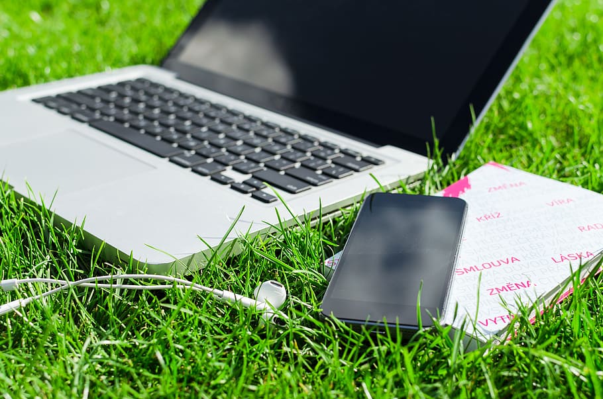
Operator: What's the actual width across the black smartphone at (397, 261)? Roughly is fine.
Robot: About 7 centimetres, judging by the image.
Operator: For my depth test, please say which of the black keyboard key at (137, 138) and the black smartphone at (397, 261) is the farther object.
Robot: the black keyboard key
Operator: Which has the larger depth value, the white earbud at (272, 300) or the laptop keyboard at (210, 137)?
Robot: The laptop keyboard is farther.
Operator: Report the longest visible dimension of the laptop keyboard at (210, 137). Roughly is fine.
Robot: Maybe 26 centimetres.
